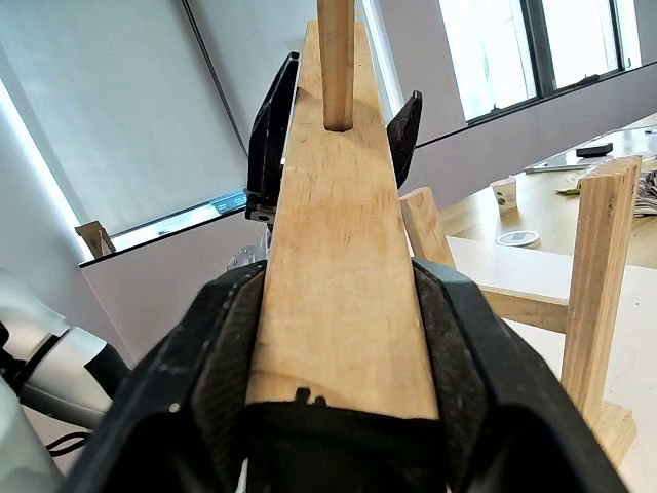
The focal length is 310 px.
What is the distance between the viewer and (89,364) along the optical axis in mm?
316

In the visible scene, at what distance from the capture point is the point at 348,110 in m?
0.119

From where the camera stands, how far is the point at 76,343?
0.317 metres

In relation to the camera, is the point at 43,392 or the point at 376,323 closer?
the point at 376,323

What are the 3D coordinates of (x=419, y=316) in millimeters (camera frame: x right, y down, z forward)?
(21, 15, 79)

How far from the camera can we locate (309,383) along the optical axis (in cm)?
6.9

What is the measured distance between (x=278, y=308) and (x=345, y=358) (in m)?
0.022

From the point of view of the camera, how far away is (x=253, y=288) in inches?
3.17

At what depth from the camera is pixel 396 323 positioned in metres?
0.077

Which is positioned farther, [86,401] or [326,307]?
[86,401]

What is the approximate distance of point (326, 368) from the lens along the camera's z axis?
71 millimetres

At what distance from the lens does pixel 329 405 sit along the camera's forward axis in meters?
0.067

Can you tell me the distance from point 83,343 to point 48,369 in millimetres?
34

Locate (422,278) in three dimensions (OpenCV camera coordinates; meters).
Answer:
(0.023, 0.006, 0.083)

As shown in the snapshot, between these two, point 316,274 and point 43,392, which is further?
point 43,392

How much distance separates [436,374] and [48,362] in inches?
15.10

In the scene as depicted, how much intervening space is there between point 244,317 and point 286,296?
1.3 centimetres

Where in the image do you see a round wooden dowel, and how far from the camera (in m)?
(337,50), 0.103 m
